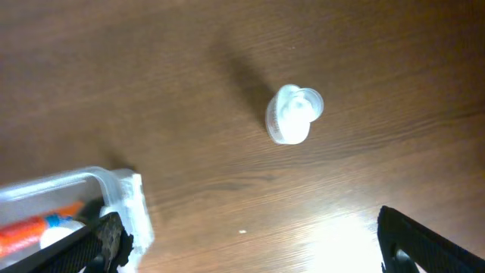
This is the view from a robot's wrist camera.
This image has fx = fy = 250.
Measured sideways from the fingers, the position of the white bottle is 2.0 in right.
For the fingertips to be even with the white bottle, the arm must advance 5.7 in.
